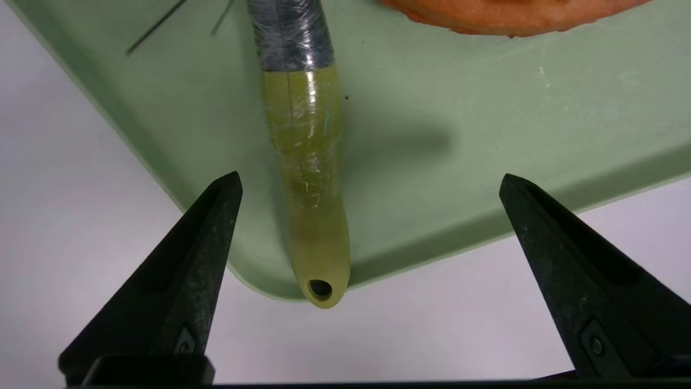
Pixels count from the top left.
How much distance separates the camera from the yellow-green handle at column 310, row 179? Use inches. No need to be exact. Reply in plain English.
The range from the camera to the yellow-green handle at column 310, row 179 is 5in.
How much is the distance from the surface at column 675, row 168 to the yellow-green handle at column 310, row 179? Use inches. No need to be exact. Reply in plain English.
The real-world distance between the surface at column 675, row 168 and the yellow-green handle at column 310, row 179 is approximately 6in.
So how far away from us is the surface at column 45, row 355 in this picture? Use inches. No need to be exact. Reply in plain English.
The surface at column 45, row 355 sits 9in from the camera.
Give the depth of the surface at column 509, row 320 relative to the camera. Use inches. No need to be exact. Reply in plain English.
From the lens, the surface at column 509, row 320 is about 8in away.
